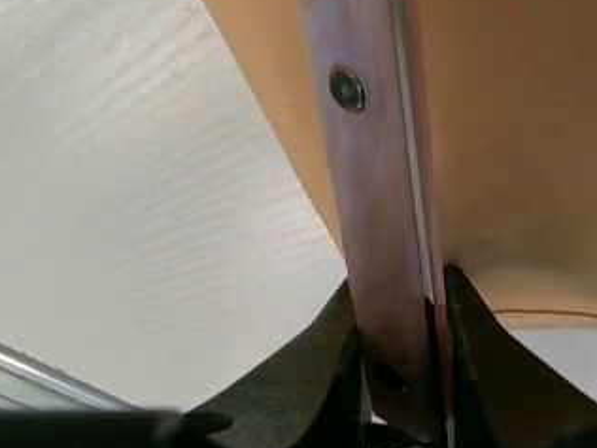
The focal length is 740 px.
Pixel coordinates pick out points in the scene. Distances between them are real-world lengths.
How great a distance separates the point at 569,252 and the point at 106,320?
0.508ft

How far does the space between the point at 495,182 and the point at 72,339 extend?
181 millimetres

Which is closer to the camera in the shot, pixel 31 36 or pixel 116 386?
pixel 31 36

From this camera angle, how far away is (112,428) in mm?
35

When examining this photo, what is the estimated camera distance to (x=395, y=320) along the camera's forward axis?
4.27 inches

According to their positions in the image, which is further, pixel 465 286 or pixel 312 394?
pixel 465 286

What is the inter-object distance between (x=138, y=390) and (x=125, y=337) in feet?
0.166

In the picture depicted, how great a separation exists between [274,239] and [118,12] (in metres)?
0.068

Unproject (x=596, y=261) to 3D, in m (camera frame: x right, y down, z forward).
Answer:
(0.056, 0.007, 0.135)

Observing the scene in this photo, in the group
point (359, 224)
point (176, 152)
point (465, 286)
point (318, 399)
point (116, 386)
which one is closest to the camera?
point (318, 399)

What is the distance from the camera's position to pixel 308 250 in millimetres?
178

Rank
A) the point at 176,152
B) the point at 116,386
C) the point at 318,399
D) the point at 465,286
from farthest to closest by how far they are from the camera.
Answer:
1. the point at 116,386
2. the point at 176,152
3. the point at 465,286
4. the point at 318,399

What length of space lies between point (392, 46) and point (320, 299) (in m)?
0.120

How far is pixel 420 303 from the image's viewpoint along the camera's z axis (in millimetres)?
107

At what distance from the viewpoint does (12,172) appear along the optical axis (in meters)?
0.177

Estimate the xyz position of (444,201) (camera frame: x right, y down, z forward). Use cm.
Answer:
(2.6, -0.4, 12.9)

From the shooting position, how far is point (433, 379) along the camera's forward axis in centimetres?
11.5

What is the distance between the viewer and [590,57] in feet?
0.339

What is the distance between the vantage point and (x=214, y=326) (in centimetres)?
22.7

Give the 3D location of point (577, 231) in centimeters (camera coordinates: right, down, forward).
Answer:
(5.1, 0.2, 12.9)

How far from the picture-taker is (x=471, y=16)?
0.103m

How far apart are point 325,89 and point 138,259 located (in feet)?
0.402

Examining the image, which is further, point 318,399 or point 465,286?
point 465,286
